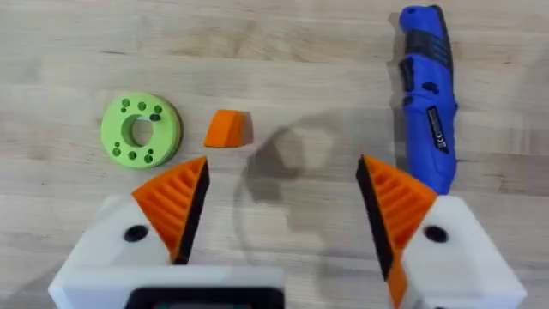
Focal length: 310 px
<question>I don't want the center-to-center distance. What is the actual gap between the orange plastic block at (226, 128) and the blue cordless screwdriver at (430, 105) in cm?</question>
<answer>17</answer>
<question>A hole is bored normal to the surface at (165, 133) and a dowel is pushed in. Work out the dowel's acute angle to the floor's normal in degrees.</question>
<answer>1</answer>
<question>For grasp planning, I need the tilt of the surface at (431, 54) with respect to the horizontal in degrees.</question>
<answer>6</answer>
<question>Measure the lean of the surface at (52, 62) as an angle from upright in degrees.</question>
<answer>90</answer>
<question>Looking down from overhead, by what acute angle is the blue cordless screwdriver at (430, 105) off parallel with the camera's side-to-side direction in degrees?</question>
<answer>86</answer>
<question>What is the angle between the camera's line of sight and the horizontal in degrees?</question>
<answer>86</answer>
